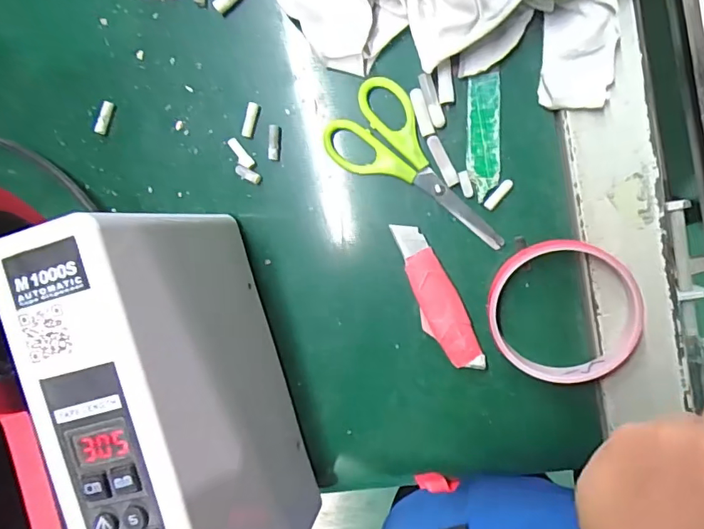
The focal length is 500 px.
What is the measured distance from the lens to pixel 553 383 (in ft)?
1.004

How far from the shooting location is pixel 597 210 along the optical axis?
29.8 centimetres

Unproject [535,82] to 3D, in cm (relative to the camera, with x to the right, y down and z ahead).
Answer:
(11.1, -11.0, 30.1)

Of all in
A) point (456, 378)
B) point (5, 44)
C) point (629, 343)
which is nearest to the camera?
point (629, 343)

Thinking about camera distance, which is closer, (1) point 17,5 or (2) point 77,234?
(2) point 77,234

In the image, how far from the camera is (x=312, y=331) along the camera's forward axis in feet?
1.104

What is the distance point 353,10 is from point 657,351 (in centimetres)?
27.3

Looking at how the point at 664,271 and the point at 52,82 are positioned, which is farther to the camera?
the point at 52,82

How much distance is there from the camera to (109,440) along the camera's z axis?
0.667 feet

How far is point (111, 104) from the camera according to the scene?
1.127 feet

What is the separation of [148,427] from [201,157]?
0.199 meters

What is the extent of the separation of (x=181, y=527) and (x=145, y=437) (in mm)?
39

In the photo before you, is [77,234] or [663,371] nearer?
[77,234]

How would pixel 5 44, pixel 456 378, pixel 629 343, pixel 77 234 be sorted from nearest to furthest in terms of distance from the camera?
pixel 77 234 < pixel 629 343 < pixel 456 378 < pixel 5 44

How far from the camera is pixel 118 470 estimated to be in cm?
20.1

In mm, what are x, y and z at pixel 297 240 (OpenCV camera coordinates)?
(-37, -16, 337)

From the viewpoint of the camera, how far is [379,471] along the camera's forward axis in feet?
1.129

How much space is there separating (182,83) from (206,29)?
0.038 metres

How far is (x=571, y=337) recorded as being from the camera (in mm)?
310

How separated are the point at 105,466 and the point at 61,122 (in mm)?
259

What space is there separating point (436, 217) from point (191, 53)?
19.7 cm

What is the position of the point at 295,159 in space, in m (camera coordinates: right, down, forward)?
(-0.037, -0.070, 0.331)

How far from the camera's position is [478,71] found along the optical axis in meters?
0.301
